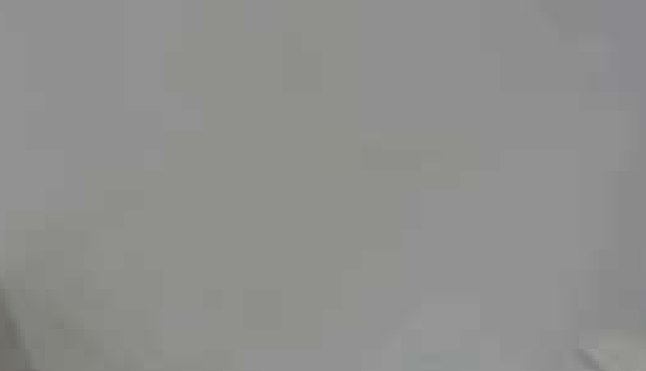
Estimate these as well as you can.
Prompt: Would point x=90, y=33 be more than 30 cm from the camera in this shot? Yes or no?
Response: yes

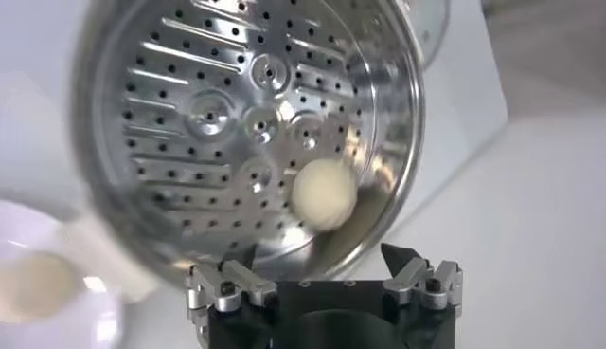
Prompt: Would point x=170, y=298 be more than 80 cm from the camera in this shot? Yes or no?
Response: no

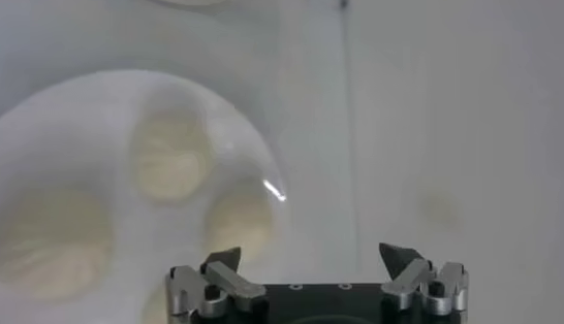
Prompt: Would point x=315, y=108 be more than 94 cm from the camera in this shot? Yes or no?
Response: no

